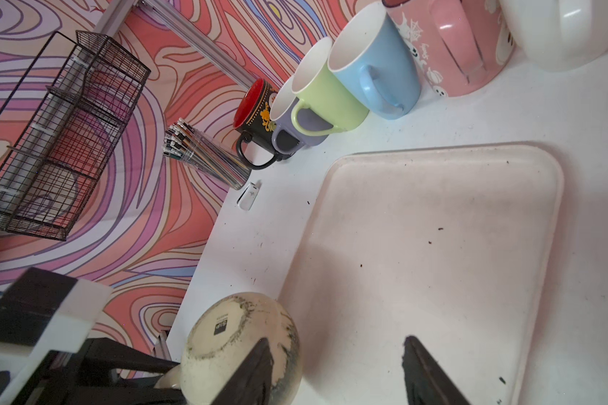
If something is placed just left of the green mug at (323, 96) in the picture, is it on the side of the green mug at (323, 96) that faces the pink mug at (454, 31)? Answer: no
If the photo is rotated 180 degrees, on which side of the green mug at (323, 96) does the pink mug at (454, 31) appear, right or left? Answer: left
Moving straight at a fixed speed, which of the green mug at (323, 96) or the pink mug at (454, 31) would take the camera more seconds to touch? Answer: the green mug
